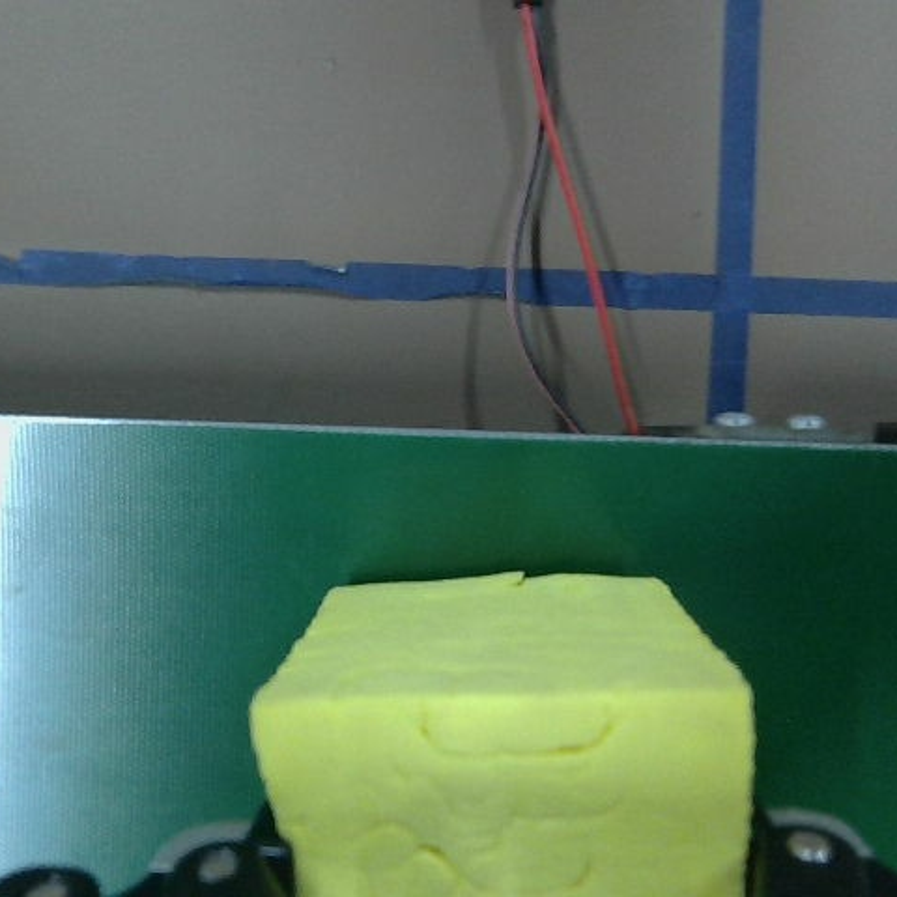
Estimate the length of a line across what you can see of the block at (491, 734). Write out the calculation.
Actual size ≈ 6.5 cm
Opposite edges: (251, 734), (754, 734)
Apparent size = 754 − 251 = 503 px
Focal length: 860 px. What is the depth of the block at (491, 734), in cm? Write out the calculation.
Distance = focal length × actual size / apparent size = 860 × 6.5 / 503 = 11.1 cm
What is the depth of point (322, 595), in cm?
16.9
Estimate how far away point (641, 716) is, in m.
0.111
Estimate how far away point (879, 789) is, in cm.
17.4
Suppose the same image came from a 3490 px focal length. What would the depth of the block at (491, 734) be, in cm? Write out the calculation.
Distance = focal length × actual size / apparent size = 3490 × 6.5 / 503 = 45.1 cm
